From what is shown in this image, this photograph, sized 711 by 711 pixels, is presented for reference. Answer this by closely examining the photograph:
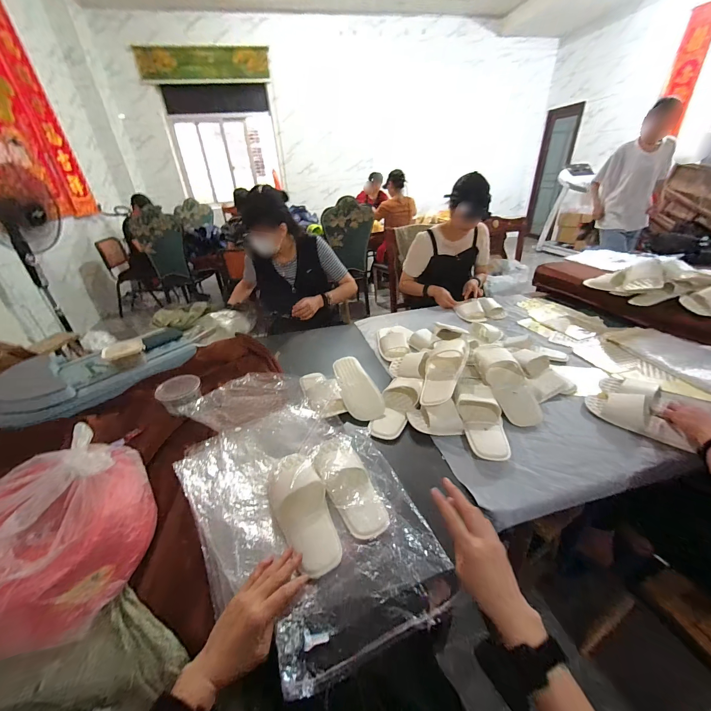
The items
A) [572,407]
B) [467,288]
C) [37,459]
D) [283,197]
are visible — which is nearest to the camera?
[37,459]

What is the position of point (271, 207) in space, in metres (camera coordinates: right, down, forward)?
(-0.340, -0.603, 1.231)

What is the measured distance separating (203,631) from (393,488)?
0.36 metres

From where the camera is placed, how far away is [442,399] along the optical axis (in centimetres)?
75.7

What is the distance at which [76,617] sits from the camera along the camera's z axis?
43.6 centimetres

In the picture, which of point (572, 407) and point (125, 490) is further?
point (572, 407)

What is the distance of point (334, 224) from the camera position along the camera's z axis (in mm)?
2188

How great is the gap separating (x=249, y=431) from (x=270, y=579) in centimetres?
34.6

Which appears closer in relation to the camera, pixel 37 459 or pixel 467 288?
pixel 37 459

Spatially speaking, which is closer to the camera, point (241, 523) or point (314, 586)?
point (314, 586)

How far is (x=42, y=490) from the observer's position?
495 mm

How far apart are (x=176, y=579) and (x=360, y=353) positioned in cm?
100.4

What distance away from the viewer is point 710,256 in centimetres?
122.5

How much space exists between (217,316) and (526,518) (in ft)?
4.46

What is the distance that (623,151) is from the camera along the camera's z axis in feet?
6.30

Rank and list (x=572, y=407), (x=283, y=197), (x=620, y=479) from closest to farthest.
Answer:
(x=620, y=479), (x=572, y=407), (x=283, y=197)

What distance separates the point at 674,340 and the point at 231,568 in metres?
1.33

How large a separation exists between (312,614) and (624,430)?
29.97 inches

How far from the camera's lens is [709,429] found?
1.971 ft

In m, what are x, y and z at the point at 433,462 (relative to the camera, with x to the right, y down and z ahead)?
(0.175, 0.241, 0.682)

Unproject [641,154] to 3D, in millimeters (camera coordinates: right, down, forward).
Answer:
(1764, -1243, 1869)

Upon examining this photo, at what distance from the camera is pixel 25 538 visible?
44.6 cm

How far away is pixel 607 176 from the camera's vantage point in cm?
204.7
